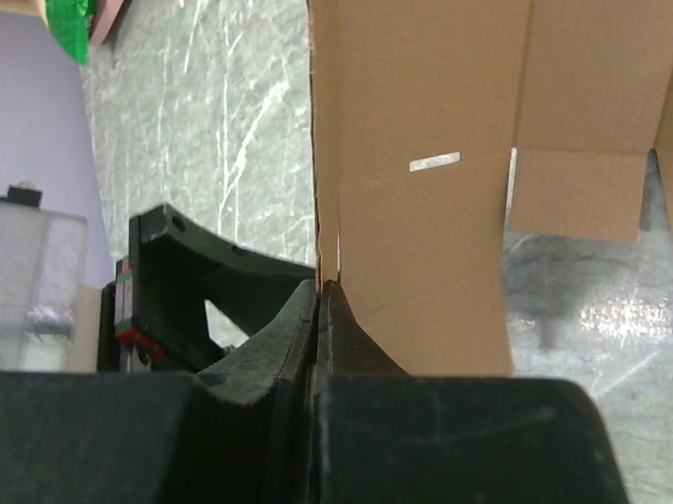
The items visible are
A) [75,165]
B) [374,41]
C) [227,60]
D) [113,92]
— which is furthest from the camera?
[75,165]

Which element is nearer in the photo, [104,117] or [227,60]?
[227,60]

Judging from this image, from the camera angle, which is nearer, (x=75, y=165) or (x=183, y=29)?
(x=183, y=29)

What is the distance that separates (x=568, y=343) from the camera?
25.2 cm

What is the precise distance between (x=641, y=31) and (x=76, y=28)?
1.901 ft

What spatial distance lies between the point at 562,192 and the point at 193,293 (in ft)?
0.57

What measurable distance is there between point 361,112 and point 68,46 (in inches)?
22.22

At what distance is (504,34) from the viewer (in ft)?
0.63

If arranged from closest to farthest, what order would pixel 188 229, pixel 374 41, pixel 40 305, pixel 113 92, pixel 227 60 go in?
1. pixel 40 305
2. pixel 374 41
3. pixel 188 229
4. pixel 227 60
5. pixel 113 92

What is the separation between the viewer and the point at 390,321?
0.19m

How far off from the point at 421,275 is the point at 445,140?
0.06 meters

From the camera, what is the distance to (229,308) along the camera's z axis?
0.722ft

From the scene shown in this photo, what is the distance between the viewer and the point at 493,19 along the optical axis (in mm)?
184

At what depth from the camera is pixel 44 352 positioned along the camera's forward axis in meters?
0.12

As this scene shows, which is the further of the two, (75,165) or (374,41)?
(75,165)

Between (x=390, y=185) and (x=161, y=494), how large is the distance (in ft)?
0.50

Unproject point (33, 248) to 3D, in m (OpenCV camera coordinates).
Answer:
(-0.076, -0.001, 0.118)

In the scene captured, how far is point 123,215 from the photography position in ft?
2.17

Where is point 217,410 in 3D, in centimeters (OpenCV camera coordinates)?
(-1.0, 1.4, 4.1)

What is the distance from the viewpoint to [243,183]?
44.1 centimetres

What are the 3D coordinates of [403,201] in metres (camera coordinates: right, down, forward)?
(0.025, -0.019, 0.179)

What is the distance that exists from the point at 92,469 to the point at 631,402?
26.7 centimetres

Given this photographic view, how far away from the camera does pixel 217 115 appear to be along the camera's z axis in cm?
45.3
